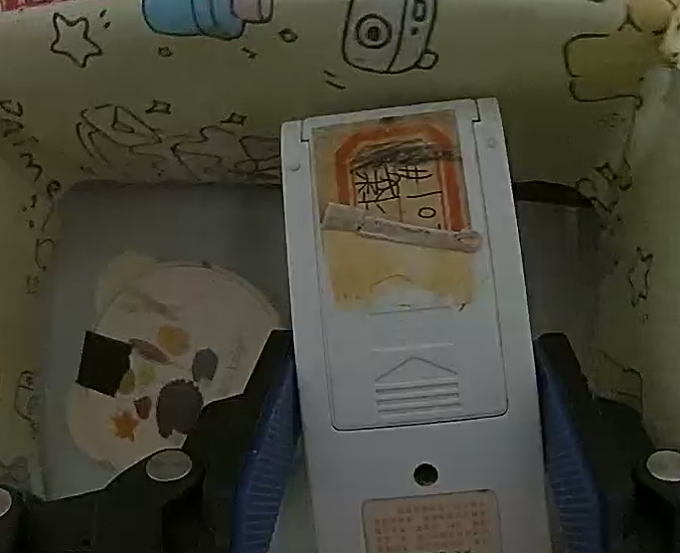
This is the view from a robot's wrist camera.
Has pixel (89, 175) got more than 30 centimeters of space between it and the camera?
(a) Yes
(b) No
(b) No
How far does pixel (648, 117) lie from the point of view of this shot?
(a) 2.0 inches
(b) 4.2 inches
(b) 4.2 inches
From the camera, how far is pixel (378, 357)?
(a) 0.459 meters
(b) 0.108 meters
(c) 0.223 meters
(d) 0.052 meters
(b) 0.108 meters
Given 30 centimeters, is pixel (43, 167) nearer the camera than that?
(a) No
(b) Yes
(b) Yes
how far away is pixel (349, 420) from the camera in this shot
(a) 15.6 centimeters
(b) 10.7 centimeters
(b) 10.7 centimeters
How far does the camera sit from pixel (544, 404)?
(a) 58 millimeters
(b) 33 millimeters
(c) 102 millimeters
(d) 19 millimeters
(c) 102 millimeters
